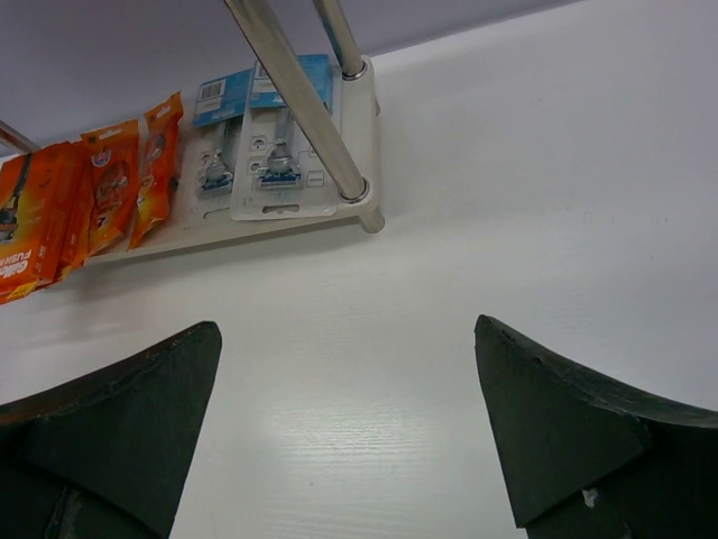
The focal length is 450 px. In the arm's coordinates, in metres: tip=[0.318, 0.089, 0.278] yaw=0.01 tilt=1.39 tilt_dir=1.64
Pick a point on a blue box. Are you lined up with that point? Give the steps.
Blue box: at (220, 96)
Going straight down, the gripper lands at: (456, 440)
Gap right in the image ≈ -0.206 m
Gap up in the image ≈ 0.360 m
Image right, in the arm's axes = (cos(yaw), sin(yaw)) = (cos(0.01), sin(0.01)) = (1.000, 0.010)
Image up, in the arm's axes = (-sin(yaw), cos(yaw)) = (-0.010, 1.000)
Move = gap right × image right + gap up × image up = -0.206 × (1.000, 0.010) + 0.360 × (-0.010, 1.000) = (-0.210, 0.358) m
Target = tip + move = (0.318, 0.089) + (-0.210, 0.358) = (0.108, 0.447) m
Length of the move = √((-0.210)² + 0.358²) = 0.415 m
Lined up (within 0.02 m)? 0.415 ≥ 0.02, so no
